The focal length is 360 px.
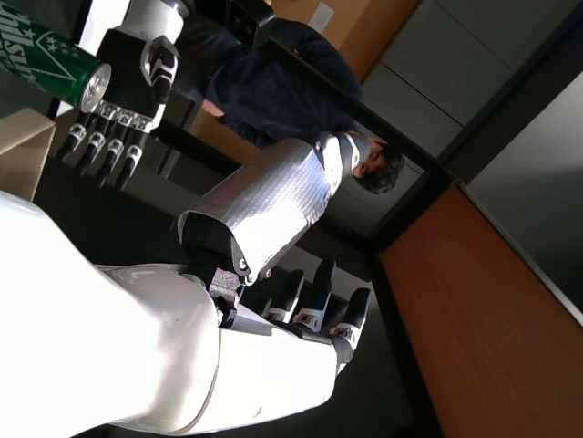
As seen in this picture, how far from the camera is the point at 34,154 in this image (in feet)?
1.282

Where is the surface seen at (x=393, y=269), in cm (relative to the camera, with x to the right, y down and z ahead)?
(26.1, 13.0, 95.3)

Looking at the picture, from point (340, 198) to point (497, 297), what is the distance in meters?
2.204

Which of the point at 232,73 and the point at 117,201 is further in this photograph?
the point at 117,201

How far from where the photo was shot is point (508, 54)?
2.278 metres

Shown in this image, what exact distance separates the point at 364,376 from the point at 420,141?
8.107ft

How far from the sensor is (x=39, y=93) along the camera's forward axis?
0.532 metres

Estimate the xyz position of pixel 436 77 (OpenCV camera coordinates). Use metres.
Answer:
(0.939, -0.951, 2.352)

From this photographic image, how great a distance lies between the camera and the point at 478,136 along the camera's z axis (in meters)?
2.491

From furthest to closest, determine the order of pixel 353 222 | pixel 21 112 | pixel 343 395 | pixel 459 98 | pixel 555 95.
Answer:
pixel 343 395 → pixel 353 222 → pixel 459 98 → pixel 555 95 → pixel 21 112

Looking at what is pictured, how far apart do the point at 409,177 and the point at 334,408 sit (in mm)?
2820

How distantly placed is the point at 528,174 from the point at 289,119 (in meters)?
1.878

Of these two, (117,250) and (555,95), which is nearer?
(555,95)

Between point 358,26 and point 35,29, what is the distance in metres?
2.309

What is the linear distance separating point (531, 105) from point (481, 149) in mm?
374

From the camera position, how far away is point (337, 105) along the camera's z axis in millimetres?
818

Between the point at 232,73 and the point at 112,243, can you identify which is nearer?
the point at 232,73

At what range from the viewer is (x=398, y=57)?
2.287 meters

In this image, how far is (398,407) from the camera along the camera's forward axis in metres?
4.105

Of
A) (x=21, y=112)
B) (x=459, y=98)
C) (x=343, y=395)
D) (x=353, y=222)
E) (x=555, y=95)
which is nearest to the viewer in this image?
(x=21, y=112)

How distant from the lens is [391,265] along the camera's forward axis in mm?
972

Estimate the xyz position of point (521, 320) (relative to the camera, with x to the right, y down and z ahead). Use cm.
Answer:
(36.5, 16.1, 57.0)

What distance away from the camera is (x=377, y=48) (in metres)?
2.325
